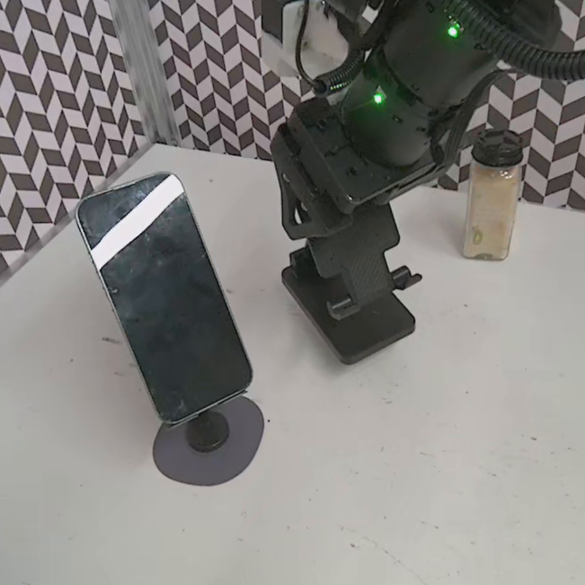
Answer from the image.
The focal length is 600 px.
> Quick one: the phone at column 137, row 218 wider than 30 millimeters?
yep
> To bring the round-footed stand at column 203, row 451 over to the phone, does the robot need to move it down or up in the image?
up
